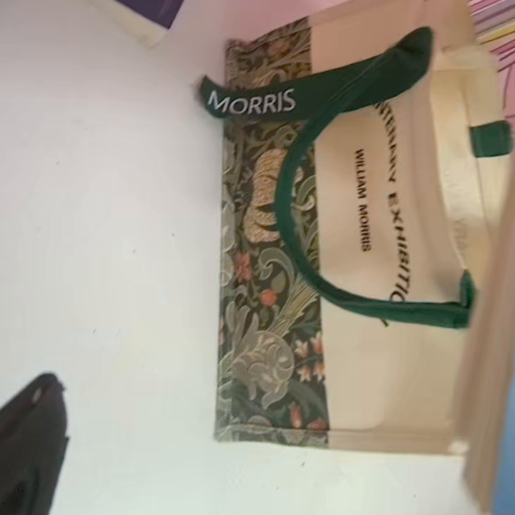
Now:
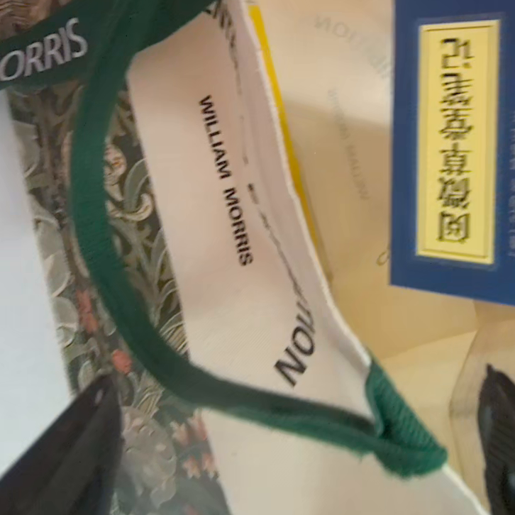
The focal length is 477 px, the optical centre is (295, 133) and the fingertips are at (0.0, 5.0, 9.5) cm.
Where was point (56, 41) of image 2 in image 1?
[273, 99]
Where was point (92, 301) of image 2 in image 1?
[252, 258]
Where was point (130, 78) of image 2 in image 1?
[326, 127]
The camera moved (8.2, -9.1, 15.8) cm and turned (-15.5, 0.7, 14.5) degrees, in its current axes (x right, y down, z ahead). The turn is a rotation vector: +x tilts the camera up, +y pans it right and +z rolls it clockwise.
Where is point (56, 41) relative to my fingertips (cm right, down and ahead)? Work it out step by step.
In image 1: (273, 99)
Lens distortion: small
With the camera's turn undone = (273, 99) rotated by (15.5, -0.7, -14.5) degrees = (241, -27)
Parallax in x = 241 − 56 = 185 px
Pixels from centre = 241 − 295 = -54 px
Depth = (focal length × move right − pixels from centre × move ahead) / parallax = (477 × 8.2 − (-54) × 15.8) / 185 = (3911.4 − (-853.2)) / 185 = 4764.6 / 185 = 25.8 cm
Right of the camera ≈ -13.0 cm
Down from the camera ≈ -4.7 cm
Offset = (right, down, depth) − fingertips = (-13.0, -4.7, 25.8) − (0.0, 5.0, 9.5) = (-13.0, -9.7, 16.3) cm
Between the fingers? no
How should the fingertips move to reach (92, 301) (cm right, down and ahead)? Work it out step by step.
In image 1: (252, 258)
Lens distortion: small
With the camera's turn undone = (252, 258) rotated by (15.5, -0.7, -14.5) degrees = (263, 135)
Parallax in x = 263 − 92 = 171 px
Pixels from centre = 263 − 295 = -32 px
Depth = (focal length × move right − pixels from centre × move ahead) / parallax = (477 × 8.2 − (-32) × 15.8) / 171 = (3911.4 − (-505.6)) / 171 = 4417 / 171 = 25.8 cm
Right of the camera ≈ -11.0 cm
Down from the camera ≈ 8.5 cm
Offset = (right, down, depth) − fingertips = (-11.0, 8.5, 25.8) − (0.0, 5.0, 9.5) = (-11.0, 3.5, 16.3) cm
Between the fingers? no
